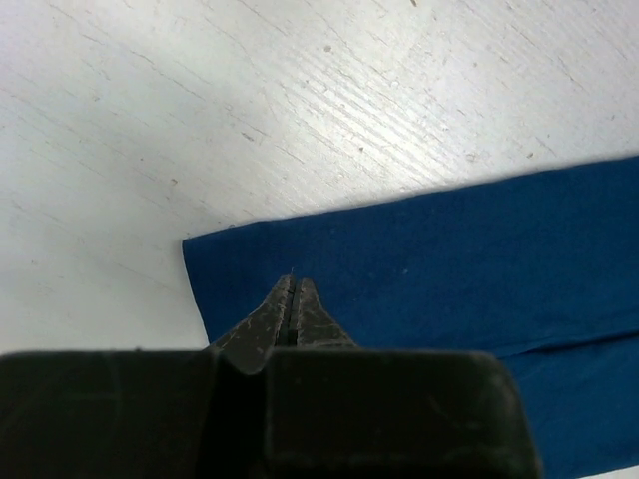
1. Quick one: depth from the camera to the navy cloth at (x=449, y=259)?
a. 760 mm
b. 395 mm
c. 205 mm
c. 205 mm
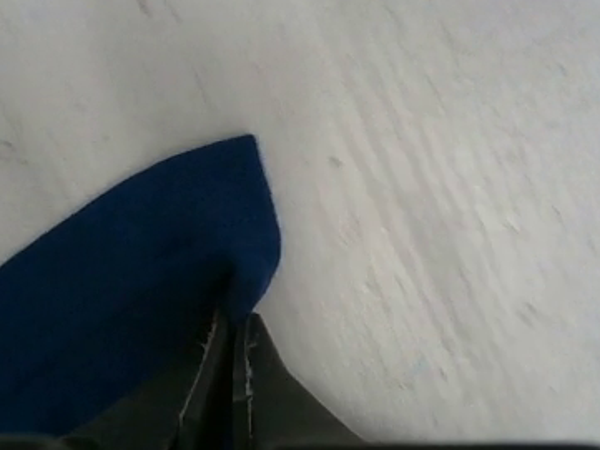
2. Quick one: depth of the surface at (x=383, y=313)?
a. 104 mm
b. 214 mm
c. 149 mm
c. 149 mm
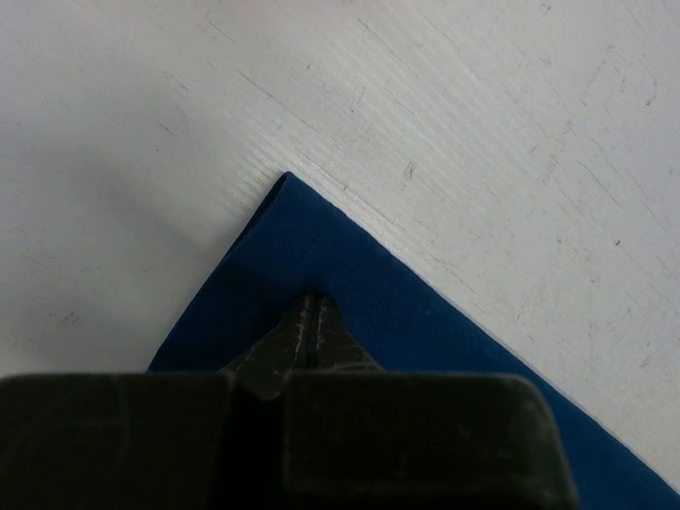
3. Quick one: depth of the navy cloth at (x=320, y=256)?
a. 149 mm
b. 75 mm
a. 149 mm
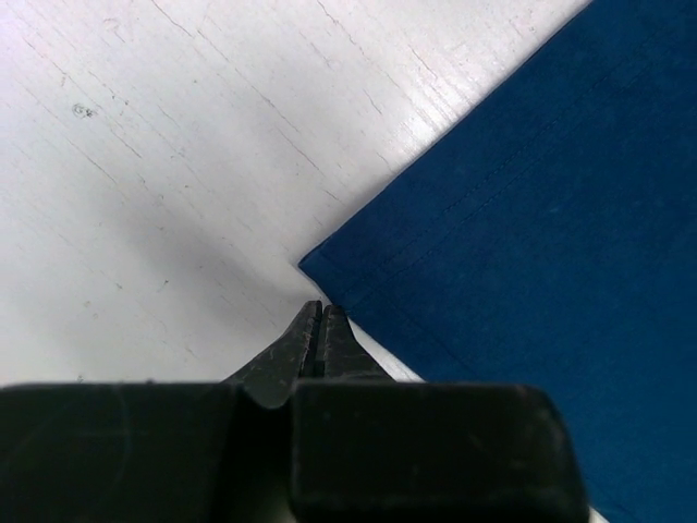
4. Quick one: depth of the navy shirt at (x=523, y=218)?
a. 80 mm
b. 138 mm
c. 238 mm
b. 138 mm
